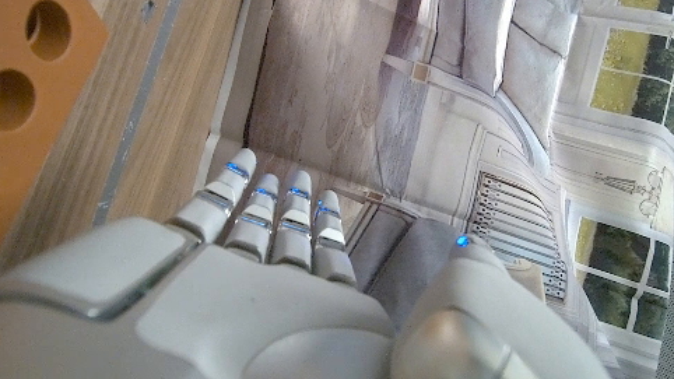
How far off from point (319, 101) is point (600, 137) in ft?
1.803

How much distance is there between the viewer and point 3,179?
115 mm

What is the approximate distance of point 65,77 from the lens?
0.421ft

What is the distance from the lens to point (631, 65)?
0.590m

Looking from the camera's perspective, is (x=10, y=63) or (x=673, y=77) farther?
(x=673, y=77)

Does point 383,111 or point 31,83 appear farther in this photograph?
point 383,111

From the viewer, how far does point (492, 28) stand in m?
0.540

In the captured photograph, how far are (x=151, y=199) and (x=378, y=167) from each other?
0.281 m

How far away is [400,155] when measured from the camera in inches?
17.38

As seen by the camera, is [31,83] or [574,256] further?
[574,256]

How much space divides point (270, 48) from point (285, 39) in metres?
0.024

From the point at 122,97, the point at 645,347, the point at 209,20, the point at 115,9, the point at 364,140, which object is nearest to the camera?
the point at 115,9

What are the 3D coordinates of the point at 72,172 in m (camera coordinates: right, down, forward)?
(-0.175, -0.010, 0.205)

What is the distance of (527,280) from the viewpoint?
1.527ft

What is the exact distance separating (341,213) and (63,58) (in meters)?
0.348

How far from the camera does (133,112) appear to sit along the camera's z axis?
25.5 centimetres

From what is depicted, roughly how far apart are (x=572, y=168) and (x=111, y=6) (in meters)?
0.724

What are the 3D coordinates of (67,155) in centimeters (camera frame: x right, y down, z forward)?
(-17.1, -2.0, 19.7)

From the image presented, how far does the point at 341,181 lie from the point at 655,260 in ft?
1.996

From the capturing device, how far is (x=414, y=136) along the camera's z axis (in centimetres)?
44.6

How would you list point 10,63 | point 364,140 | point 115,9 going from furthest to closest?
point 364,140, point 115,9, point 10,63

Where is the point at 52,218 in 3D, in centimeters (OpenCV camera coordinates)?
(-18.2, 1.7, 19.9)

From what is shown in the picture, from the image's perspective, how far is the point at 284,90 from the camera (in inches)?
17.17
